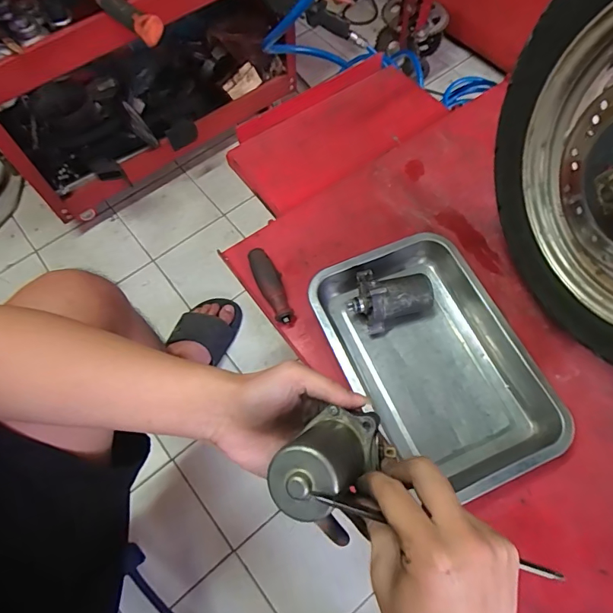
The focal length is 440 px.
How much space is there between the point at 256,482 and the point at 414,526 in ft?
2.00

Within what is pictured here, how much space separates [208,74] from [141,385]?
101.2cm

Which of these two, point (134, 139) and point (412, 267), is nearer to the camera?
point (412, 267)

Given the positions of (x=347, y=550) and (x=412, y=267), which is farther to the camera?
(x=347, y=550)

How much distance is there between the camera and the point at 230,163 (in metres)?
0.73

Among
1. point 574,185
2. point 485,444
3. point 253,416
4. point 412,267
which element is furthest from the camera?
point 412,267

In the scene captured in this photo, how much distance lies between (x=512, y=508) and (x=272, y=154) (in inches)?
24.00

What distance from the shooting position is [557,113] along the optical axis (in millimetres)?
491

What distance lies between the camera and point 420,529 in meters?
0.25

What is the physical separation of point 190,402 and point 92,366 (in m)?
0.08

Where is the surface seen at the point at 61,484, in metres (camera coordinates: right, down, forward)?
(-0.230, 0.167, 0.410)

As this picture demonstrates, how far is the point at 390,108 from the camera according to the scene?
770 mm

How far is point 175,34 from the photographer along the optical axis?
3.637 ft

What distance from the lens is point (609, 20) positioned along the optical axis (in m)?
0.41

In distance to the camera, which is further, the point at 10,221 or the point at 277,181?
the point at 10,221

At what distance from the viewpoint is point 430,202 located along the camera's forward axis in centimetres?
67.0

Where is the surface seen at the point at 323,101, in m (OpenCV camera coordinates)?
(0.031, -0.367, 0.780)

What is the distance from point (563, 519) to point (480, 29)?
1.24 meters

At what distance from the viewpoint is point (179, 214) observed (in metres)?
1.08

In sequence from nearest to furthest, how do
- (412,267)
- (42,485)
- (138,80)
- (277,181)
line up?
(42,485), (412,267), (277,181), (138,80)

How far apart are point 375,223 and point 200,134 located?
0.63 metres

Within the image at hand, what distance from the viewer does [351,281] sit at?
23.55 inches

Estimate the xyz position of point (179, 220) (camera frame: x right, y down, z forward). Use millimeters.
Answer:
(-314, -213, 1076)
